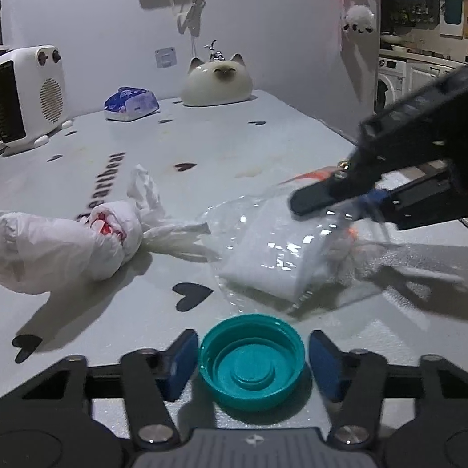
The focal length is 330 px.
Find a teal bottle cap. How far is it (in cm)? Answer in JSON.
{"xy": [252, 369], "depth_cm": 14.0}
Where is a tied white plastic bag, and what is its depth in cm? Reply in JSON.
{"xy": [50, 247], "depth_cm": 16.6}
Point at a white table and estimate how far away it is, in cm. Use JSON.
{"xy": [32, 336], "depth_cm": 18.0}
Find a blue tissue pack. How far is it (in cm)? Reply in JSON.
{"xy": [130, 103], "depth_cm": 63.6}
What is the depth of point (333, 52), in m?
0.869
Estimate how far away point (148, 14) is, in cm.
70.1
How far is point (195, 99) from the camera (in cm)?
70.4
